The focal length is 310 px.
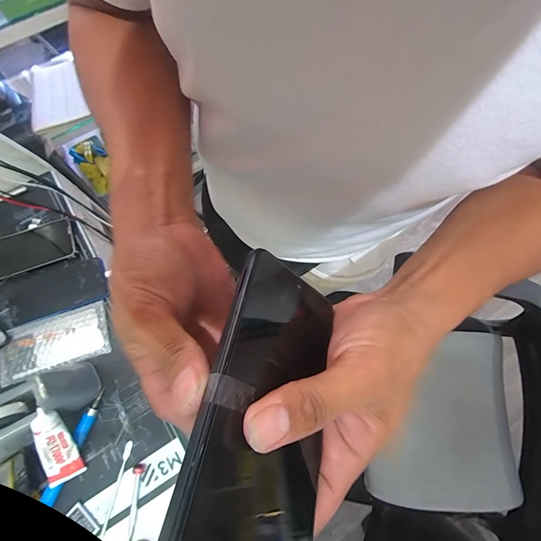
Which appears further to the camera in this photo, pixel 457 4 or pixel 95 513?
pixel 95 513

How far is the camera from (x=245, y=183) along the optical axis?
276 mm

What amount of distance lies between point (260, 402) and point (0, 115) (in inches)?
43.75

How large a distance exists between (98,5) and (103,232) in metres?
0.490

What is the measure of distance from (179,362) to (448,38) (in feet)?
0.587

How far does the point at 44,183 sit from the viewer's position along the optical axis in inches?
21.73

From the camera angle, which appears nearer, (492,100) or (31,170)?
(492,100)

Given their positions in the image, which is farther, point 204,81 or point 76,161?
point 76,161

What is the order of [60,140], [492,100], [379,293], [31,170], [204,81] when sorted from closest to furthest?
[492,100]
[204,81]
[379,293]
[31,170]
[60,140]

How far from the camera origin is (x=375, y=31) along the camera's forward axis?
0.129 metres

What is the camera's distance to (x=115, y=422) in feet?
1.575

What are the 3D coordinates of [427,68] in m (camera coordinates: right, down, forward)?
(0.066, -0.085, 0.132)

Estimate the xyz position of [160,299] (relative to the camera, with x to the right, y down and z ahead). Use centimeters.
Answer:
(-6.0, 1.6, 16.9)

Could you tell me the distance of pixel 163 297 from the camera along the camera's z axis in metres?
0.171

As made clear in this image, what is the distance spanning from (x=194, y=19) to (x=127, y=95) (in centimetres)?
11.5

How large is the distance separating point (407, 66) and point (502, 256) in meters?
0.172

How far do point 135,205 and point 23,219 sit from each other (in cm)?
50.7

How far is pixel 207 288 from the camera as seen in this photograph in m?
0.219

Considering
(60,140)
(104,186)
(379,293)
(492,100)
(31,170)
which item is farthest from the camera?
(104,186)

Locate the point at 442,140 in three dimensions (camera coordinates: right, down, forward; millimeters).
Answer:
(86, -65, 155)

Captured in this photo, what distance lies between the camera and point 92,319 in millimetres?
512

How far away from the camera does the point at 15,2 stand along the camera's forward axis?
0.567 meters

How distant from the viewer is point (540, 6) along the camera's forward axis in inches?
4.40
